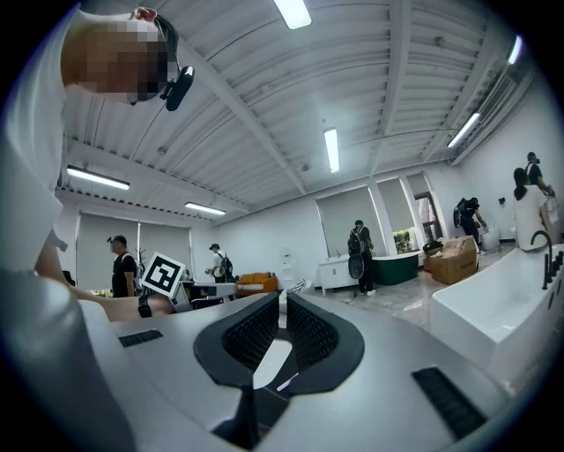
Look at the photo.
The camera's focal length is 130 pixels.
### Give the 3D distance separating pixel (220, 228) and pixel (301, 165). Answer in centimetres. Just the number.
382

### Pixel (336, 146) vs pixel (375, 289), which is nearer the lens?
pixel (336, 146)

### Tell me the distance from the camera to pixel (276, 230). Answer in centimetres. Just the number.
401

### Pixel (301, 165) and pixel (208, 259): which one is nearer to the camera?
pixel (301, 165)

### Kindly provide the distance between pixel (208, 259) and pixel (276, 230). Answer in centimetres. Just the number.
277

### If you stretched a string from pixel (170, 192) straight to pixel (375, 289), how long would it be (centimetres)? Just the number.
504

### Say which is nearer to the lens: pixel (170, 192) or pixel (220, 228).
pixel (170, 192)

